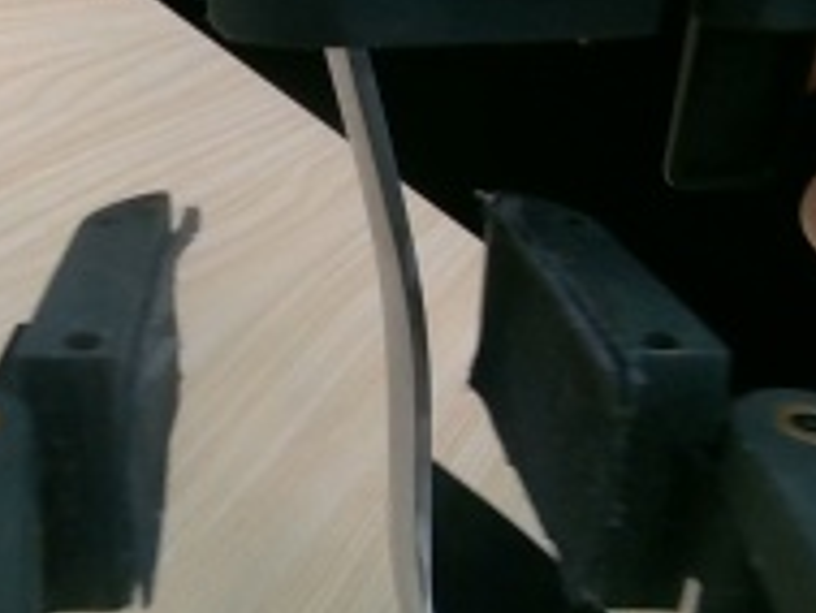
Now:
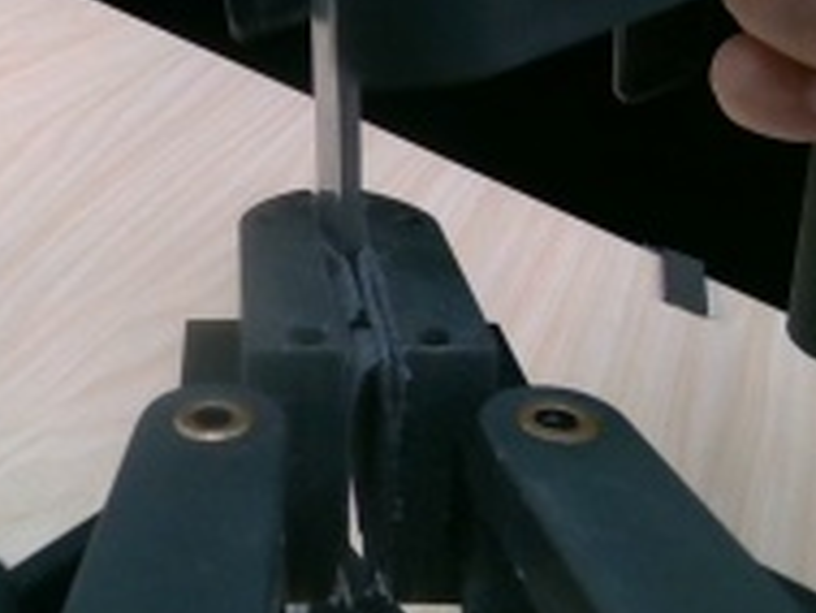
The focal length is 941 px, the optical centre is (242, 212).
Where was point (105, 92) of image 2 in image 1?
[96, 56]
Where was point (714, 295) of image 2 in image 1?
hidden
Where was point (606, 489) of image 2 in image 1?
on the gripper
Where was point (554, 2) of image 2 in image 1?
on the gripper
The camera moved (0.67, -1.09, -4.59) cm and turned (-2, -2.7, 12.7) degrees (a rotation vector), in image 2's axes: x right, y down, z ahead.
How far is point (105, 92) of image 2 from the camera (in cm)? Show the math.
Same point in image 1: (96, 56)
Lens distortion: small
Without the rotation = (96, 56) rotated by (2, 2.7, -12.7) degrees = (106, 55)
Parallax in y = 55 - 92 = -37 px
Pixels from centre = 55 - 212 = -157 px
Depth = (focal length * move down - pixels from centre * move ahead) / parallax = (941 * (-1.09) - (-157) * (-4.59)) / (-37) = (-1025.69 - 720.63) / (-37) = -1746.32 / (-37) = 47.2 cm
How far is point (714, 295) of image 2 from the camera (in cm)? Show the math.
Same point in image 1: hidden, so can't triangulate
Depth: about 44.2 cm
